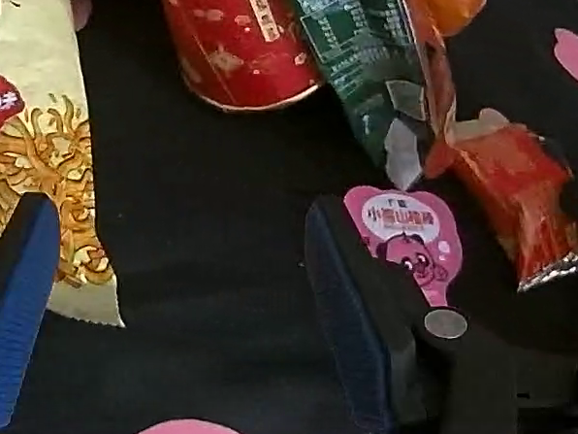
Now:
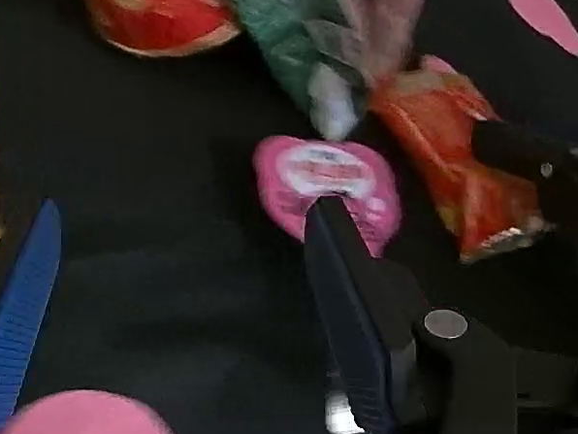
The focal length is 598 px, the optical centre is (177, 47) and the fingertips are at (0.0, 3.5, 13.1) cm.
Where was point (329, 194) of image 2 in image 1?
[404, 238]
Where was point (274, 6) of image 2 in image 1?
[359, 67]
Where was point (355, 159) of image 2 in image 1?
[424, 206]
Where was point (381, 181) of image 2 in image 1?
[446, 225]
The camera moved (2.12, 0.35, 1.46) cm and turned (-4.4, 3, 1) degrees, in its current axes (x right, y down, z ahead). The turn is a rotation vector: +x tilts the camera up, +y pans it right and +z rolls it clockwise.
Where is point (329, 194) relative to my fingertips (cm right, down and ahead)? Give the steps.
In image 1: (404, 238)
Lens distortion: too large to triangulate
Estimated depth: about 18.6 cm
Right of the camera: about 4.9 cm
Down from the camera: about 4.8 cm
Offset = (right, down, depth) - fingertips = (4.9, 4.8, 18.6) - (0.0, 3.5, 13.1) = (4.9, 1.3, 5.5) cm
Would the fingertips close on that exact spot? no
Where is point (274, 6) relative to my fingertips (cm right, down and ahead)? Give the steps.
In image 1: (359, 67)
Lens distortion: too large to triangulate
Estimated depth: about 19.1 cm
Right of the camera = (x - centre x) * depth / focal length = (274 - 177) * 19.1 / 598 = 3.1 cm
Down from the camera = (y - centre y) * depth / focal length = (6 - 47) * 19.1 / 598 = -1.3 cm
Offset = (right, down, depth) - fingertips = (3.1, -1.3, 19.1) - (0.0, 3.5, 13.1) = (3.1, -4.8, 6.0) cm
Would the fingertips close on that exact spot? no
